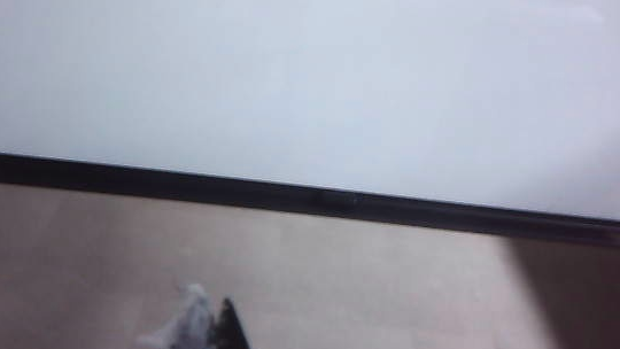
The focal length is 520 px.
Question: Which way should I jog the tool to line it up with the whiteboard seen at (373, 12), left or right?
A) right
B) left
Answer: A) right

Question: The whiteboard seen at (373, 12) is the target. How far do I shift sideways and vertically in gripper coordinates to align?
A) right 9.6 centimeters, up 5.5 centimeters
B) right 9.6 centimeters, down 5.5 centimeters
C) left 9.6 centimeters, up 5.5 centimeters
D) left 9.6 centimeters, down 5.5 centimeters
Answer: B) right 9.6 centimeters, down 5.5 centimeters

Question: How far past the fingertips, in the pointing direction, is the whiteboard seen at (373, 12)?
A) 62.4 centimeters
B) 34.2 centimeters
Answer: B) 34.2 centimeters

